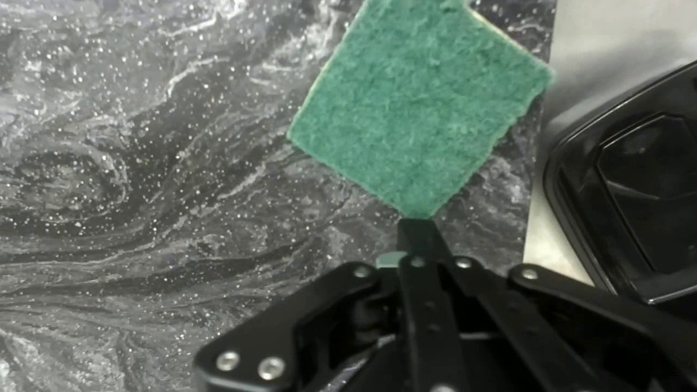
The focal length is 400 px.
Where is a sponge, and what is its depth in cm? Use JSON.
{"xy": [419, 109], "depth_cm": 16.0}
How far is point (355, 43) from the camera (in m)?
0.153
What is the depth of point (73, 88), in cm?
18.6
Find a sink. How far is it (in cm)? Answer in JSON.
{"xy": [549, 245], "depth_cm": 30.7}
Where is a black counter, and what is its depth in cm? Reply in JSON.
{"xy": [136, 218], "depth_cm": 21.3}
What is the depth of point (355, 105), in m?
0.164
